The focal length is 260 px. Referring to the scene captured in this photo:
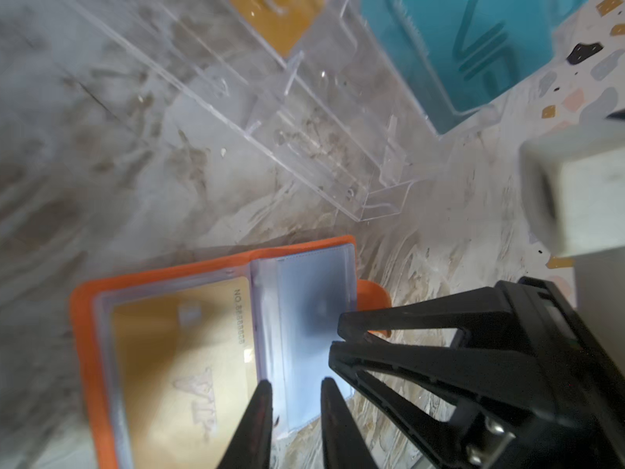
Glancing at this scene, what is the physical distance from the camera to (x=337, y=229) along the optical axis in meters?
0.179

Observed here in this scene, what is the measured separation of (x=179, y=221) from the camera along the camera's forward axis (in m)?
0.113

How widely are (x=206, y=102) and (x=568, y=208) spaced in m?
0.134

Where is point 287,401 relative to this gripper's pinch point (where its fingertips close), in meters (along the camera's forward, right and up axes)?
(0.051, -0.008, -0.032)

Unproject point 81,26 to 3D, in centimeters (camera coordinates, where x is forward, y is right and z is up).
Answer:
(9.1, -8.1, 6.8)

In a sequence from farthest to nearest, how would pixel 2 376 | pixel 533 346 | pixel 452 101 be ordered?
1. pixel 452 101
2. pixel 533 346
3. pixel 2 376

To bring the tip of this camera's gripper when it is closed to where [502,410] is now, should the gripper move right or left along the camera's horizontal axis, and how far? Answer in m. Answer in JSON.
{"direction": "right", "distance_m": 0.074}

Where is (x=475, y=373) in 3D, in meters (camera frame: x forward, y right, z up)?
(0.100, 0.061, -0.049)

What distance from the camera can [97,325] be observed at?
0.090 metres

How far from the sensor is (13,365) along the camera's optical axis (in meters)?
0.080

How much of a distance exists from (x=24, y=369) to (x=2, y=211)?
50 mm

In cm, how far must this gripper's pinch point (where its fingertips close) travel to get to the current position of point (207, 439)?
5.6

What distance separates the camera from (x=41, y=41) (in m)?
0.084

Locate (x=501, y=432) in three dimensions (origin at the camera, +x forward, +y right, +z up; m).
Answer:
(0.100, 0.070, -0.069)

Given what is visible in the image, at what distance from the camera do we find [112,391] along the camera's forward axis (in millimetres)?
92

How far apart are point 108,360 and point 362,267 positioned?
6.16 inches

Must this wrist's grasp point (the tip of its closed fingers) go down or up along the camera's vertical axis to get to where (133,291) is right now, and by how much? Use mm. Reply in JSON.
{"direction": "up", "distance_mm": 35}

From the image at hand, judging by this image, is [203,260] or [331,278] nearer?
[203,260]

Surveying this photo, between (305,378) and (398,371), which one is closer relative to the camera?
(398,371)

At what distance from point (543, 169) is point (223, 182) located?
0.390ft

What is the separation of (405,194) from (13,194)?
23.3 cm

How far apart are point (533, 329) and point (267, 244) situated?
12.4 cm

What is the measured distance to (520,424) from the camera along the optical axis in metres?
0.092

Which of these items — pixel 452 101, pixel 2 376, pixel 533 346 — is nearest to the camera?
pixel 2 376

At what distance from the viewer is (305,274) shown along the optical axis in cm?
15.1

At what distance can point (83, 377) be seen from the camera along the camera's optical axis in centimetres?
9.0

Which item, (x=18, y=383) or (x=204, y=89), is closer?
(x=18, y=383)
